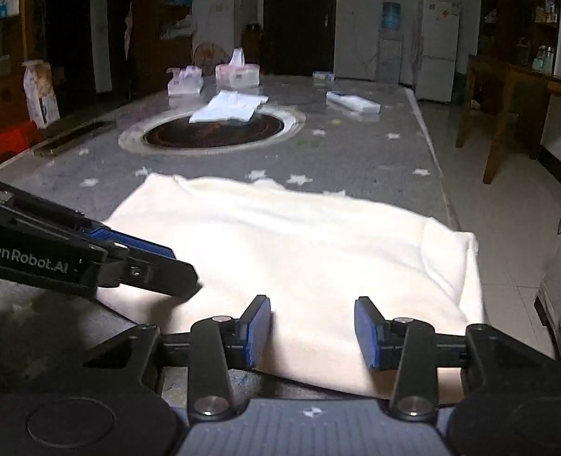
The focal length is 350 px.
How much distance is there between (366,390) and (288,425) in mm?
105

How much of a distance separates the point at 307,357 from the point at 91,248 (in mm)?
104

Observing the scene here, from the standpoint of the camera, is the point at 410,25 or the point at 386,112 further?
the point at 410,25

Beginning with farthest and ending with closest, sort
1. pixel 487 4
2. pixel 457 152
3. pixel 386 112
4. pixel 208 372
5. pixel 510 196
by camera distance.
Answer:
pixel 487 4
pixel 457 152
pixel 510 196
pixel 386 112
pixel 208 372

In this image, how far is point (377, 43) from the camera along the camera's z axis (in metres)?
4.14

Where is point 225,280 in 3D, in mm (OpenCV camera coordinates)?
(-31, 29, 189)

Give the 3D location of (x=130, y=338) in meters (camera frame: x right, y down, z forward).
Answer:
(-0.040, 0.029, 0.082)

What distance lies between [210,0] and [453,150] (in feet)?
11.16

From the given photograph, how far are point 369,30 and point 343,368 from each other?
16.305 feet

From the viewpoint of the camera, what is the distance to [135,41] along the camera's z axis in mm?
3317

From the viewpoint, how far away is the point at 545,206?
5.579 feet

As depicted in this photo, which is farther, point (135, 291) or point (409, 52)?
point (409, 52)

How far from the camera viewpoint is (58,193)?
0.35 meters

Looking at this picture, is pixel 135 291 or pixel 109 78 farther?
pixel 109 78

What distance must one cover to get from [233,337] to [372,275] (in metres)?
0.12

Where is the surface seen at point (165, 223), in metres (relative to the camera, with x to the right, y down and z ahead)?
(-0.083, -0.003, 0.239)

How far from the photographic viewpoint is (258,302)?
125mm

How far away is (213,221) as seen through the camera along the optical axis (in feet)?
0.80

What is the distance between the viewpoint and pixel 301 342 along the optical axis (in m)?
0.15

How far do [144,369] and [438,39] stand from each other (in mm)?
4710

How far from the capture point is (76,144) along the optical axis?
0.51 m

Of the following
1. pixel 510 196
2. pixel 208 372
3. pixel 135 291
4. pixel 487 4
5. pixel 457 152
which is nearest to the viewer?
pixel 208 372

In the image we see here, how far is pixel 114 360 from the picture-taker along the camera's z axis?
7.5cm
